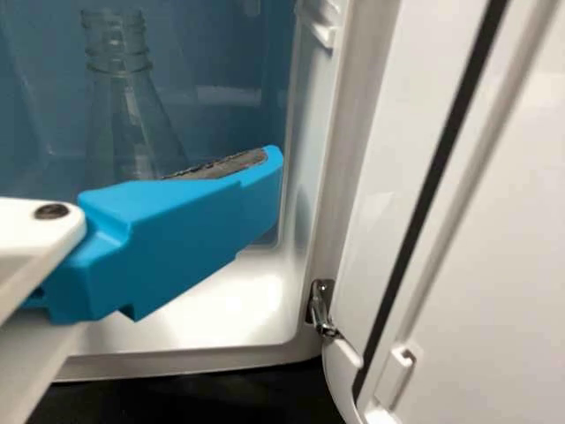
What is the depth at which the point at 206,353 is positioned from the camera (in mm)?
216

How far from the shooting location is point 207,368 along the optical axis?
223 mm

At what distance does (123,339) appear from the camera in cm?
21.6

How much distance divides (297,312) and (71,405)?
0.451 feet

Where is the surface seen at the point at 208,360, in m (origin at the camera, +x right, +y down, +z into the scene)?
(-0.040, 0.084, 0.220)

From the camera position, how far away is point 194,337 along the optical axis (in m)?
0.215

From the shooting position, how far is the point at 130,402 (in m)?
0.218

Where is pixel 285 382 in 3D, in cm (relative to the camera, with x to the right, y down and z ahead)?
(0.4, 9.8, 22.3)

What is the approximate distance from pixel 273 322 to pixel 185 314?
5.2 cm

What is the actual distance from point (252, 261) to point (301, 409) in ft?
0.299

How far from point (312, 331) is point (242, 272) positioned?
0.059 meters

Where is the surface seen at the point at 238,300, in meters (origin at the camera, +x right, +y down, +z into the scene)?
(-0.024, 0.053, 0.232)

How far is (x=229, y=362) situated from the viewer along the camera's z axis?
225 millimetres

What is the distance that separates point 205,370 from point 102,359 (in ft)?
0.183

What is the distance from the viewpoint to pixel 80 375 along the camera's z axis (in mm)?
215

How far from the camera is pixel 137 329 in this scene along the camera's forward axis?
22.1 cm

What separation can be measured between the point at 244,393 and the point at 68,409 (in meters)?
0.098

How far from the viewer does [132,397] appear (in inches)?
8.68
